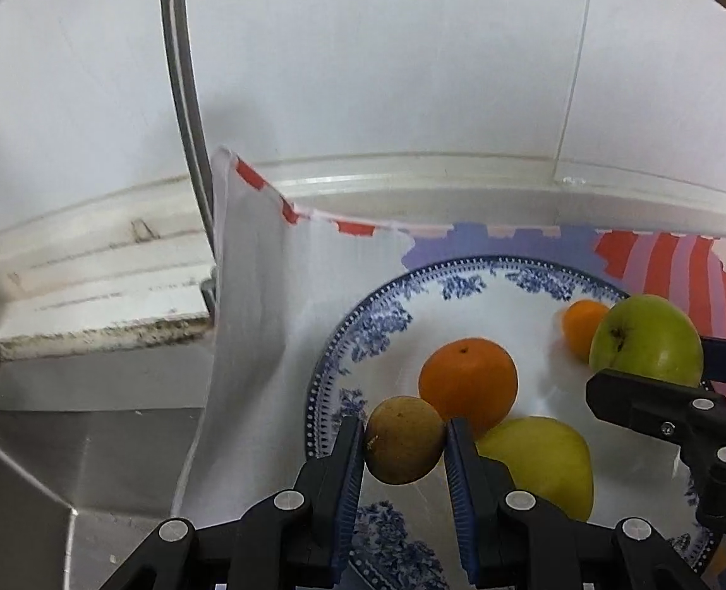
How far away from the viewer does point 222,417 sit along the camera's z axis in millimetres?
142

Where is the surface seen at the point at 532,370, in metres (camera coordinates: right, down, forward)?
(0.087, 0.038, 0.184)

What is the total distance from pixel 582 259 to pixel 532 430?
193 mm

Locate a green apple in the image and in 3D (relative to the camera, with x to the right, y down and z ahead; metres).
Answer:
[647,340], at (0.101, 0.014, 0.111)

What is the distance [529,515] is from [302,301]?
0.556 ft

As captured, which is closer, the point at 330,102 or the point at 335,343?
the point at 335,343

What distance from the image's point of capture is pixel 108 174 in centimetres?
22.8

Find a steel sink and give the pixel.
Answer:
(30,469)

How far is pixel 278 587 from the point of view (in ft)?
0.161

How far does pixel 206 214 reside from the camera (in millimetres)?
158

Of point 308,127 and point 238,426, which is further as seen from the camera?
point 308,127

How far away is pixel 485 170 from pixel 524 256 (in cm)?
6.8

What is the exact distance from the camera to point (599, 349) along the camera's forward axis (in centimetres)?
13.1

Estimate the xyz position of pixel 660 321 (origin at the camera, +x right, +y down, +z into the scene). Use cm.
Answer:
(10.7, 0.7, 11.1)

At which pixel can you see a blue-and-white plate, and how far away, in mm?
[396, 550], 116 mm

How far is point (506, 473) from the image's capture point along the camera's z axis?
3.23 inches

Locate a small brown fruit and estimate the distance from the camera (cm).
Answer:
[403, 440], 10.6 cm

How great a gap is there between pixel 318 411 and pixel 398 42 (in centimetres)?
20.9

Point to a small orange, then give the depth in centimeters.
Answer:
(582, 320), 17.8 centimeters

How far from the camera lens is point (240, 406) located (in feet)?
0.501

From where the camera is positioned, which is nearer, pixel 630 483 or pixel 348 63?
pixel 630 483

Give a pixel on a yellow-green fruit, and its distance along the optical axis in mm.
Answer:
(541, 462), 102 mm

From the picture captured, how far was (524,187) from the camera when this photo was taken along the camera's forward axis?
257 millimetres
